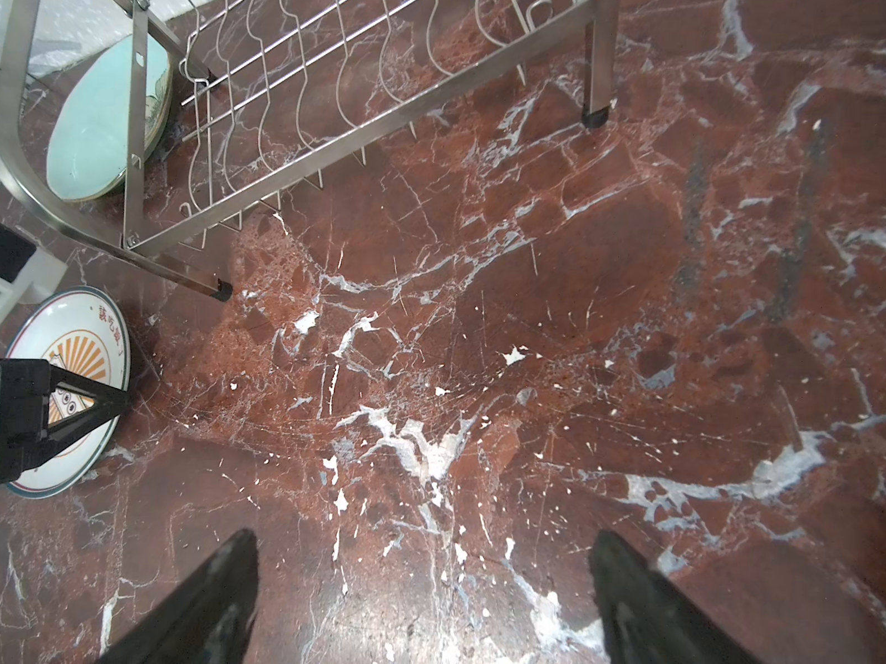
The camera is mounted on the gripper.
Operator: How should the TCP move, along its own three axes, to reach the rack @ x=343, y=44? No need to be exact. Answer in a sentence.
Robot: The three-part move needed to put the fingertips on the rack is 65 millimetres to the left, 154 millimetres up and 355 millimetres forward.
